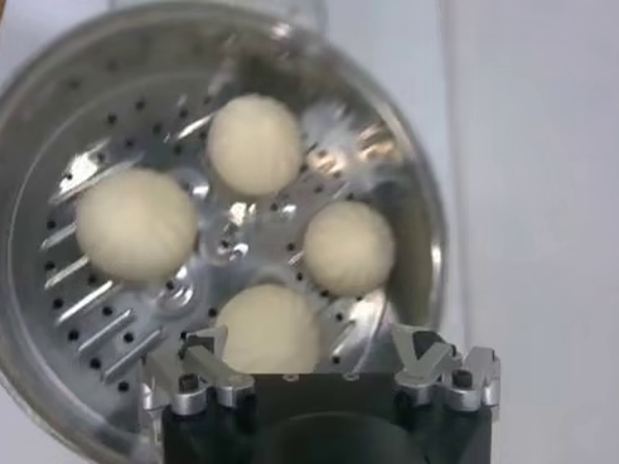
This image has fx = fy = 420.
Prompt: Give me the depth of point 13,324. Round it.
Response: 24 cm

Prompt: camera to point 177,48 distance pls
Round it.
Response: 30 cm

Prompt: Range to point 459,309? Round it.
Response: 56 cm

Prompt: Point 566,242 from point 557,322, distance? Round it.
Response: 9 cm

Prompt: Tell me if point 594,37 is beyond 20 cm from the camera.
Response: yes

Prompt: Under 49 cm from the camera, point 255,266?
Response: yes

